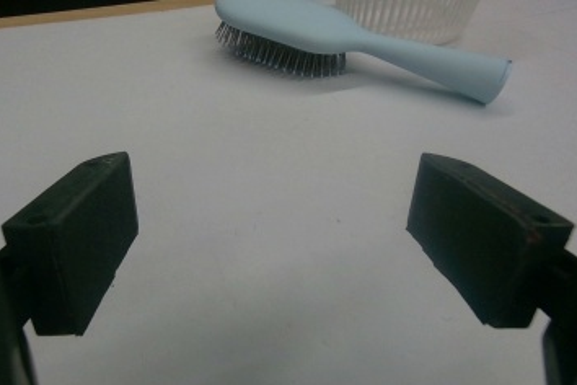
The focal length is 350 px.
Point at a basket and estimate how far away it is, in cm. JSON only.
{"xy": [426, 20], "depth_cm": 29.3}
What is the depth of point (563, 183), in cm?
19.7
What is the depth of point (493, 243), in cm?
7.5
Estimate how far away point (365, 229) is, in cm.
17.0
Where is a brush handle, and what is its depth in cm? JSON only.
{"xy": [471, 72], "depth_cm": 23.9}
